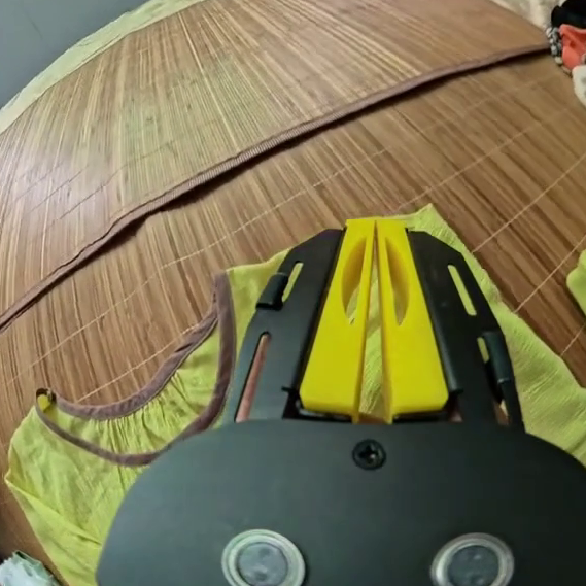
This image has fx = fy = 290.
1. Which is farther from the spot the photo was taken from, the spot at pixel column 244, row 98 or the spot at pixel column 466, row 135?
The spot at pixel column 244, row 98.
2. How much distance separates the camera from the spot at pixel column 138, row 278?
33.8 centimetres.
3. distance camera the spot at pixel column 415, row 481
4.7 centimetres.
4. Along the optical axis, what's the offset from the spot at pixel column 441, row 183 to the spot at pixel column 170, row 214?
6.4 centimetres.
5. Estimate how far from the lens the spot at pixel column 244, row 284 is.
29.2 centimetres.
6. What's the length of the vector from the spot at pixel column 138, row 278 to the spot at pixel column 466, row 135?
45.8 centimetres.
